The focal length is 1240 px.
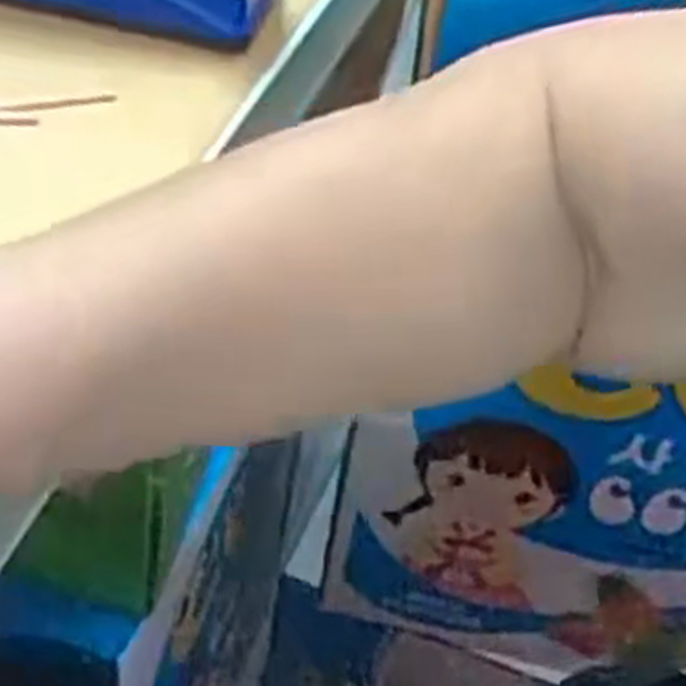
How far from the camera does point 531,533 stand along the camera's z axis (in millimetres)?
717

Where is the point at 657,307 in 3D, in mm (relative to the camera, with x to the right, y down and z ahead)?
(87, -10, 348)

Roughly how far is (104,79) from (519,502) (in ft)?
1.135

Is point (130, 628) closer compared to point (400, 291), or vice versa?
point (400, 291)

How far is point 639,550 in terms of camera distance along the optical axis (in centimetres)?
71.0

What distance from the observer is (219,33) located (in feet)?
1.702

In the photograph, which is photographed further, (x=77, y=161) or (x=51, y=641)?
(x=51, y=641)

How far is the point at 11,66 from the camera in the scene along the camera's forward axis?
49.0 centimetres

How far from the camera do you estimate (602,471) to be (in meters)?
0.673

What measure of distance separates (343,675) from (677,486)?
1.031 feet

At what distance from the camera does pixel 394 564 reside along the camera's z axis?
762mm

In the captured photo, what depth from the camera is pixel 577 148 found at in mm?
334

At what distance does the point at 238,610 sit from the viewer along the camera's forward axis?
2.762ft

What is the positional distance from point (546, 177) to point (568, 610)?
0.472 meters

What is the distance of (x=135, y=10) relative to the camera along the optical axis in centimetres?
51.7

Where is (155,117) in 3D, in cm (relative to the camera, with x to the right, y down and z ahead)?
(-7.4, -8.9, 48.2)

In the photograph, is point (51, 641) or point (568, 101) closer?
point (568, 101)

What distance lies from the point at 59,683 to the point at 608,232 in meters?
0.386

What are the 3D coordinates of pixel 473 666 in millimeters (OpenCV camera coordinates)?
(86, 215, 832)

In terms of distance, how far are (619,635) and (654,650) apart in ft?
0.073

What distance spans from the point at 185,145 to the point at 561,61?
0.185 meters

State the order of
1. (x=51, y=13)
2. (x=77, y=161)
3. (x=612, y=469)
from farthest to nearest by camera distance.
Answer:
(x=612, y=469), (x=51, y=13), (x=77, y=161)

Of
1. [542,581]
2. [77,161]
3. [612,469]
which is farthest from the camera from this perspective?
[542,581]
